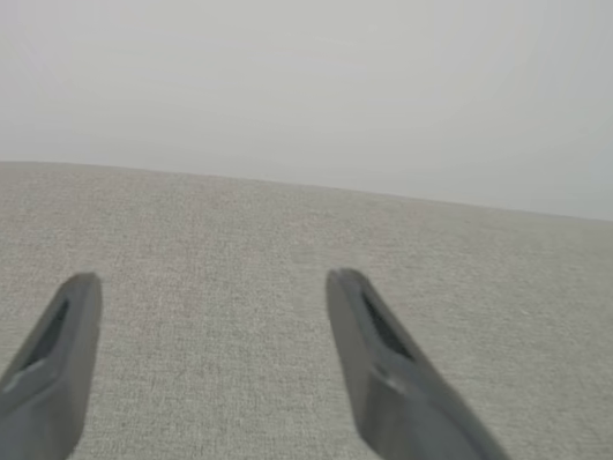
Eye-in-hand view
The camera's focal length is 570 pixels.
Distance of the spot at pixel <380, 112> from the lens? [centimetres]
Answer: Roughly 61.1 centimetres from the viewpoint.
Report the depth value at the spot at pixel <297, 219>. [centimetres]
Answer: The spot at pixel <297, 219> sits about 40.6 centimetres away.
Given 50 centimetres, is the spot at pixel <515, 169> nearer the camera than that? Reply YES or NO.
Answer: NO
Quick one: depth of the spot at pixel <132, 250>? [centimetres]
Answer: The spot at pixel <132, 250> sits about 34.6 centimetres away.
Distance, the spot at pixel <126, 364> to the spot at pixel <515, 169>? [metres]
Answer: 0.525 metres or so.
